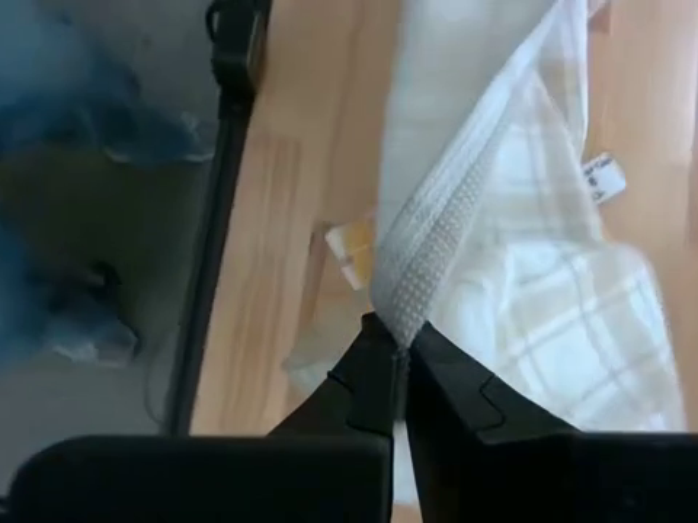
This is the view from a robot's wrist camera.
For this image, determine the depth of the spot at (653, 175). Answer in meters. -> 0.406 m.
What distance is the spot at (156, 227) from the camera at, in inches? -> 42.8 in.
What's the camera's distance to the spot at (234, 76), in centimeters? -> 33.4 cm.
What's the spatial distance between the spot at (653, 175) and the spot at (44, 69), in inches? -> 26.9 in.
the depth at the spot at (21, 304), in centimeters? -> 61.4 cm.
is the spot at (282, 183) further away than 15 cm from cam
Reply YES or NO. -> YES.
